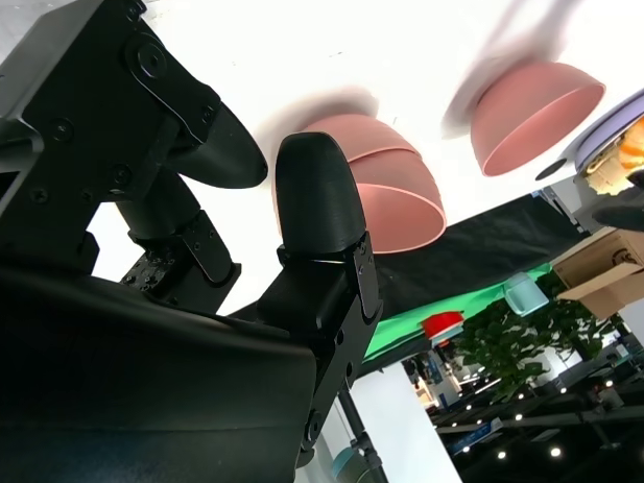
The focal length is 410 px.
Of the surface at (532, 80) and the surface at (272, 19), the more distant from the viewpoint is the surface at (532, 80).
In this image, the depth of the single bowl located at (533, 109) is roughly 33 centimeters.
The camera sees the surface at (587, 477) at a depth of 447 centimeters.
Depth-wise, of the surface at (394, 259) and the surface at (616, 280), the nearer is the surface at (394, 259).
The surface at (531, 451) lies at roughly 497 centimeters from the camera.
